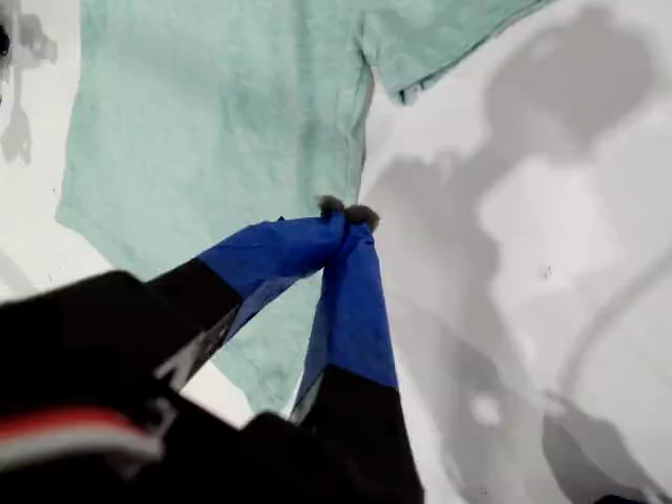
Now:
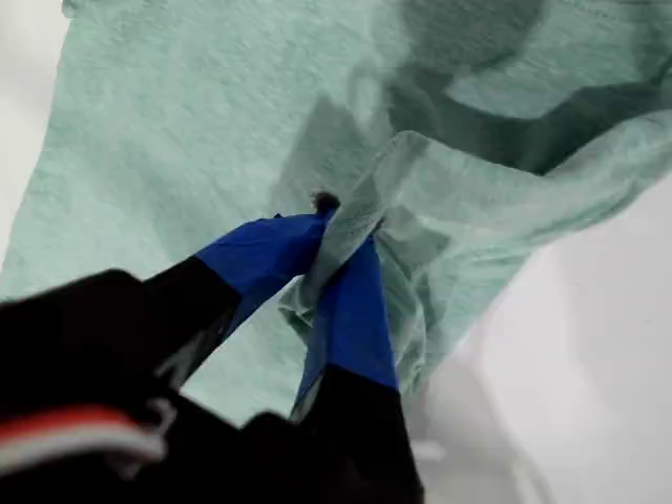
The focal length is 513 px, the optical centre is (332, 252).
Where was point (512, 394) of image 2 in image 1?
[463, 91]
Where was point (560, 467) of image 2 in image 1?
[516, 143]
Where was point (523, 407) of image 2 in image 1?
[474, 100]
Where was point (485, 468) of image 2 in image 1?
[454, 176]
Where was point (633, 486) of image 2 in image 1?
[586, 133]
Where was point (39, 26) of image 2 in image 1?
out of view
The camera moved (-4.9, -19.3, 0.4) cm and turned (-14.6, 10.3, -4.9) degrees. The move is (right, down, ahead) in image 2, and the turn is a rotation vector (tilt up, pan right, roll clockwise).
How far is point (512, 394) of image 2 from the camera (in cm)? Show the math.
Same point in image 1: (463, 91)
Lens distortion: small
With the camera's turn undone = (463, 91) rotated by (14.6, -10.3, 4.9) degrees = (398, -51)
Shift in y = -51 - 394 = -445 px
Pixels from centre = -51 - 252 = -303 px
Depth = (focal length * move down - pixels from centre * move ahead) / shift = (513 * (-19.3) - (-303) * 0.4) / (-445) = (-9900.9 - (-121.2)) / (-445) = -9779.7 / (-445) = 22.0 cm
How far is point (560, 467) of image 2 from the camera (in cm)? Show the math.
Same point in image 1: (516, 143)
Lens distortion: small
With the camera's turn undone = (516, 143) rotated by (14.6, -10.3, 4.9) degrees = (443, 18)
Shift in y = 18 - 467 = -449 px
Pixels from centre = 18 - 252 = -234 px
Depth = (focal length * move down - pixels from centre * move ahead) / shift = (513 * (-19.3) - (-234) * 0.4) / (-449) = (-9900.9 - (-93.6)) / (-449) = -9807.3 / (-449) = 21.8 cm
